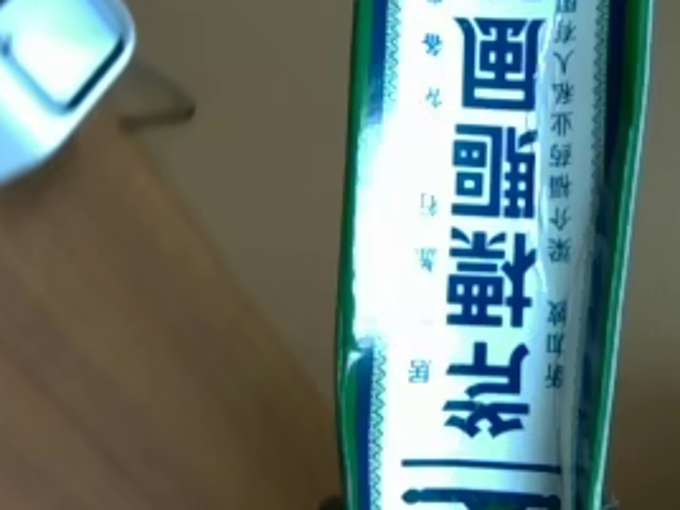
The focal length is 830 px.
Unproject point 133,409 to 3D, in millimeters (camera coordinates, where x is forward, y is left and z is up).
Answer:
(586, 136, -104)

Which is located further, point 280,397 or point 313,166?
point 280,397

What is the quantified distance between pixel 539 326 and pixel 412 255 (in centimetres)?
1.4

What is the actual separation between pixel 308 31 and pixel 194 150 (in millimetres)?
144

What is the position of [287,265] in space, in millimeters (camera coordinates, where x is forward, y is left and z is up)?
(744, 43, -9)

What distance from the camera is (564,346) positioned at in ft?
0.26

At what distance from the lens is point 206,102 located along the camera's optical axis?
0.65 m

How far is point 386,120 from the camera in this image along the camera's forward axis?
0.266ft

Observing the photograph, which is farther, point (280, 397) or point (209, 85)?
point (280, 397)

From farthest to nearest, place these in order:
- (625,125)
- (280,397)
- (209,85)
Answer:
(280,397) > (209,85) > (625,125)

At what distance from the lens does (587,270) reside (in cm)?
7.7

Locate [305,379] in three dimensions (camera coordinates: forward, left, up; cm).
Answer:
(82.6, 3.0, -12.1)

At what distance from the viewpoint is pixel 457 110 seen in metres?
0.08

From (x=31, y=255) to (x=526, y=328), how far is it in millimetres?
508

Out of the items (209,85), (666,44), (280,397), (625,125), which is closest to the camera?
(625,125)

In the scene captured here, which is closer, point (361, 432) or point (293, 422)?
point (361, 432)

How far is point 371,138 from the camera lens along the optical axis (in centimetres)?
8.1

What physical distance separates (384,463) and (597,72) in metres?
0.04

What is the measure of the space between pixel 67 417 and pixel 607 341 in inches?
19.61

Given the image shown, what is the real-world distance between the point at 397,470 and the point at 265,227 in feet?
2.11

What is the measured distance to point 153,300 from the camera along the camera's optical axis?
2.109 ft

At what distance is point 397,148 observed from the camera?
3.18 inches

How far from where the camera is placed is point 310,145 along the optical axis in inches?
25.97
